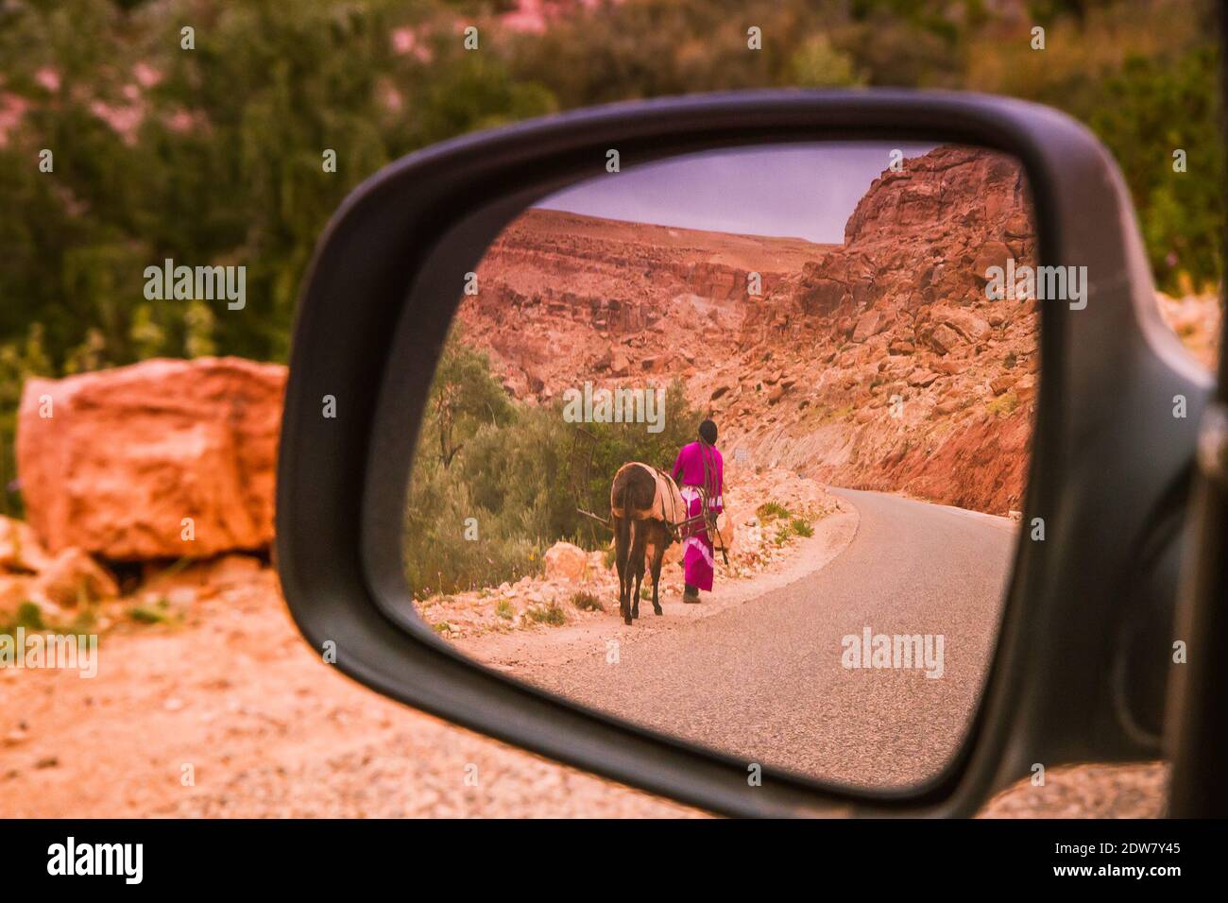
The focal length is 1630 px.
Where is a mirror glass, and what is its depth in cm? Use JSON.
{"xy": [747, 448], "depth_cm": 33.3}
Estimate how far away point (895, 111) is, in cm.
34.0
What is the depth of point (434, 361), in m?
0.45
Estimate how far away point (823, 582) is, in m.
0.34
